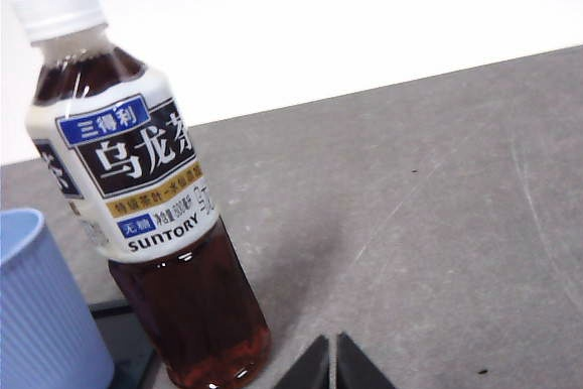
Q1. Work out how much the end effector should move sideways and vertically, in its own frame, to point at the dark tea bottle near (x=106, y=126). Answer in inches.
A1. It's 3.4 in to the left and 2.0 in up.

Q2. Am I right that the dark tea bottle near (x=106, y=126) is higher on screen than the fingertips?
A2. Yes.

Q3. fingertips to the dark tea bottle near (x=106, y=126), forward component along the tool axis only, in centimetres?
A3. 7.2 cm more.

